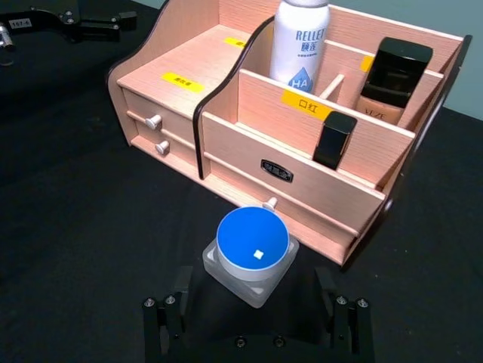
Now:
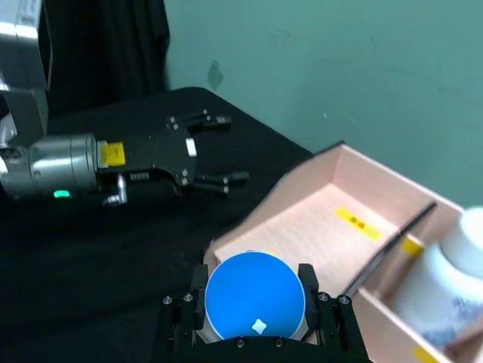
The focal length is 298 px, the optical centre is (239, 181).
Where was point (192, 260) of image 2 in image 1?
[109, 121]
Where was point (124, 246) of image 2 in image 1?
[35, 124]
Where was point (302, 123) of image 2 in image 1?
out of view
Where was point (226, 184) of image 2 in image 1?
[114, 22]
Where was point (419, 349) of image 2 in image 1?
[285, 93]
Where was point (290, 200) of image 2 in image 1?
[181, 34]
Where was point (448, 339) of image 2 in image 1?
[305, 82]
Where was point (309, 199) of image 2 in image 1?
[200, 36]
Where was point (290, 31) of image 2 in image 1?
out of view
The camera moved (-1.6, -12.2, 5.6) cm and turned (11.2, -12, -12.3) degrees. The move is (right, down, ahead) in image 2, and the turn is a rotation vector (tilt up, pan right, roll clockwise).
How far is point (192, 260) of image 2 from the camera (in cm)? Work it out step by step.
In image 1: (109, 121)
Lens distortion: small
Without the rotation = (109, 121) rotated by (-11.2, 12, 12.3) degrees = (188, 164)
Disparity in y = 164 - 260 = -96 px
Pixels from centre = 164 - 181 = -17 px
Depth = (focal length × move down - pixels from centre × move ahead) / disparity = (298 × (-12.2) - (-17) × 5.6) / (-96) = (-3635.6 - (-95.2)) / (-96) = -3540.4 / (-96) = 36.9 cm
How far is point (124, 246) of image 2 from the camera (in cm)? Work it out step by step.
In image 1: (35, 124)
Lens distortion: small
Without the rotation = (35, 124) rotated by (-11.2, 12, 12.3) degrees = (128, 155)
Disparity in y = 155 - 246 = -91 px
Pixels from centre = 155 - 181 = -26 px
Depth = (focal length × move down - pixels from centre × move ahead) / disparity = (298 × (-12.2) - (-26) × 5.6) / (-91) = (-3635.6 - (-145.6)) / (-91) = -3490 / (-91) = 38.4 cm
